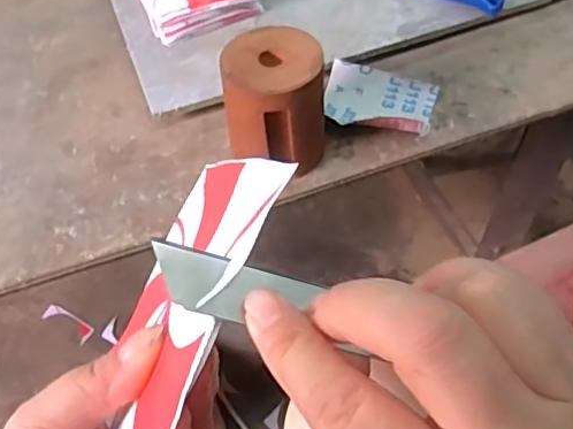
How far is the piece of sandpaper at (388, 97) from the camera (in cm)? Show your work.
Endpoints: (324, 90), (433, 112)
Real size ≈ 9.6 cm
Size in pixels = √((433 − 324)² + (112 − 90)²) = 111 px
Focal length ≈ 660 px
Depth = focal length × real size / size in pixels = 660 × 9.6 / 111 = 57.1 cm
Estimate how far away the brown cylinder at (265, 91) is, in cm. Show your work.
Endpoints: (300, 29), (300, 176)
Real size ≈ 11.7 cm
Size in pixels = 176 − 29 = 147 px
Depth = focal length × real size / size in pixels = 660 × 11.7 / 147 = 52.5 cm
